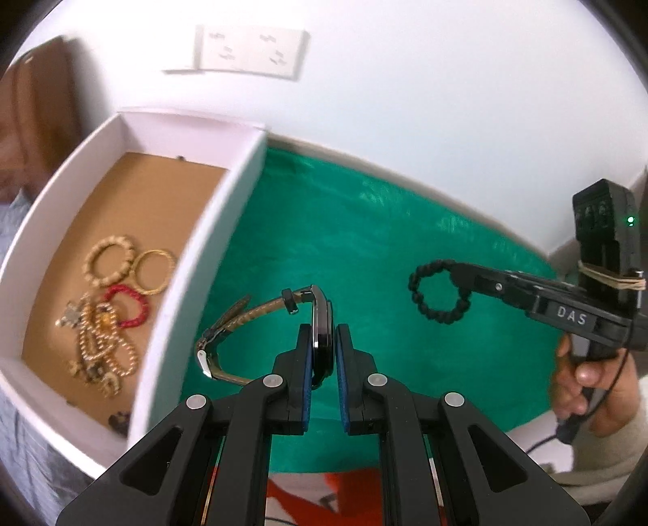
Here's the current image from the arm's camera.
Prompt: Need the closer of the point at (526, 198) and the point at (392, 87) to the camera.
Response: point at (392, 87)

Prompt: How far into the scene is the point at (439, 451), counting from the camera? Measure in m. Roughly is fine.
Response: 0.06

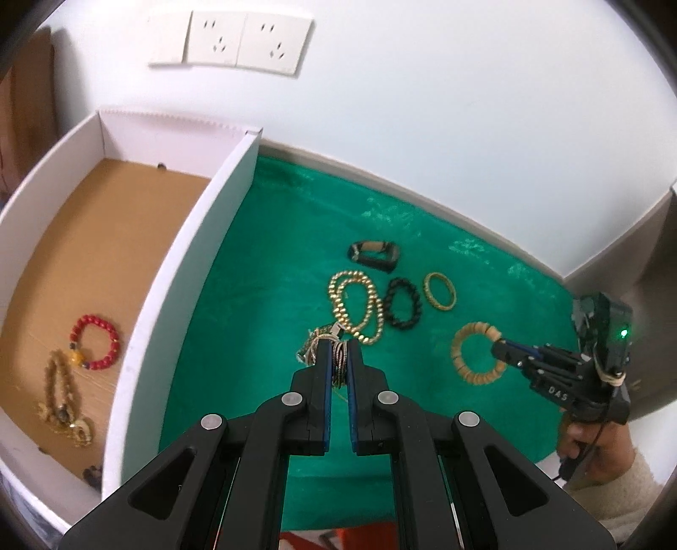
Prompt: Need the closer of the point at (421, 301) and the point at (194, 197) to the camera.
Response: point at (194, 197)

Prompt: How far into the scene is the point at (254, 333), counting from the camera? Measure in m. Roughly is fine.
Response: 0.27

